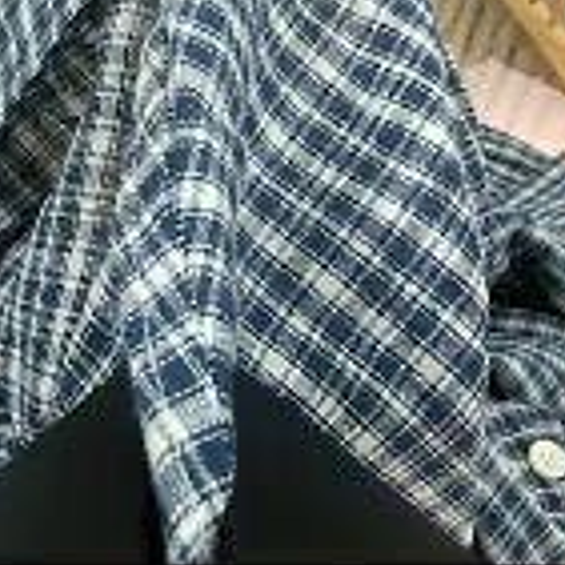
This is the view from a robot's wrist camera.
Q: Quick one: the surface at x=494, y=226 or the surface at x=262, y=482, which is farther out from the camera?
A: the surface at x=494, y=226
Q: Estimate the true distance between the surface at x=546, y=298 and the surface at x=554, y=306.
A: approx. 5 mm
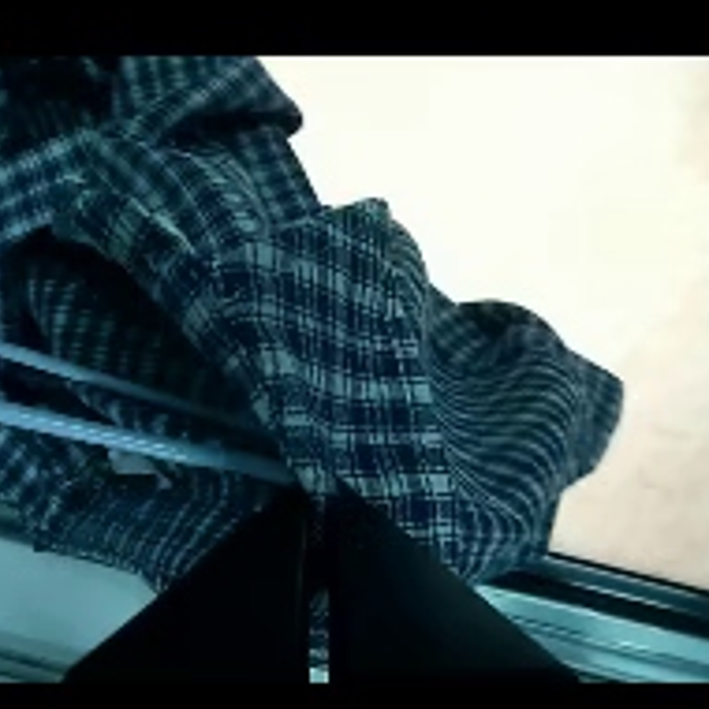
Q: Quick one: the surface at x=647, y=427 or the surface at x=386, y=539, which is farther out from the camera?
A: the surface at x=647, y=427
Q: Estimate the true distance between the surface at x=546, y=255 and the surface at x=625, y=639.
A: approx. 230 mm
